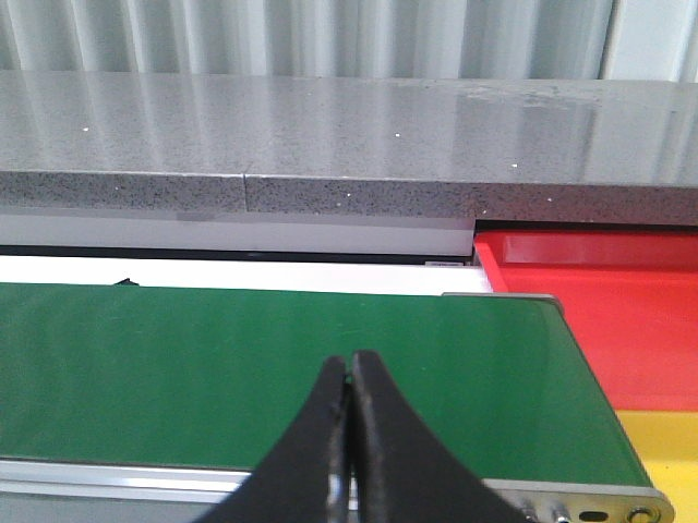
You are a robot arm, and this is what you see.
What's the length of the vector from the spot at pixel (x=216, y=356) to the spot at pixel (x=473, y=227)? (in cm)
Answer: It's about 30.9 centimetres.
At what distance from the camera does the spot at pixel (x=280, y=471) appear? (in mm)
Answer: It's about 72 millimetres away.
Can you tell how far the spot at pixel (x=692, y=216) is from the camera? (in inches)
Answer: The depth is 19.3 inches.
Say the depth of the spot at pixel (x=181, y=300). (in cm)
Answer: Depth: 35.2 centimetres.
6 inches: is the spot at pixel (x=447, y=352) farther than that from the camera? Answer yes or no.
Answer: yes
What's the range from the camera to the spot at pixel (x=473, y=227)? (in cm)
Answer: Estimated at 52.4 centimetres.
